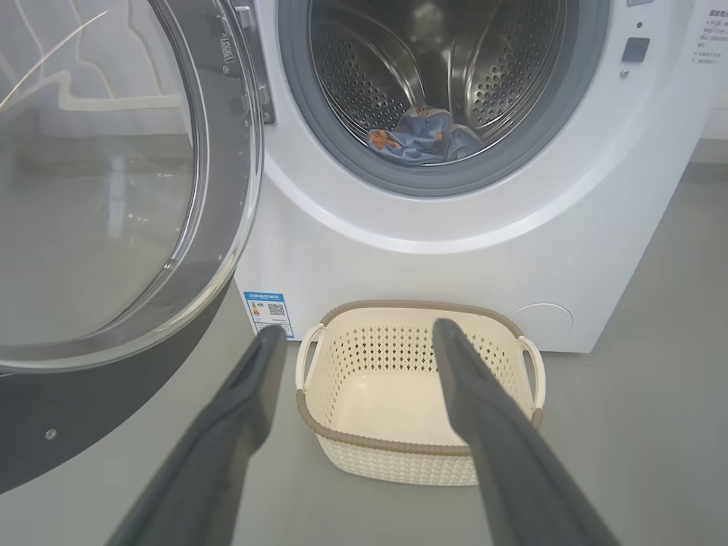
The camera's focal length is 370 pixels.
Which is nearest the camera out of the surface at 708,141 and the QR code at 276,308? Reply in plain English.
It's the QR code at 276,308.
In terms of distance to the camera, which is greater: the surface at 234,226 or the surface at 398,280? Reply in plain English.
Looks like the surface at 398,280.
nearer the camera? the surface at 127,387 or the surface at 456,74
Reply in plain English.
That would be the surface at 127,387.
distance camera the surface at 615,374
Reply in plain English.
571 millimetres.
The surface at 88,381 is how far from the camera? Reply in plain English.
It's 263 millimetres away.
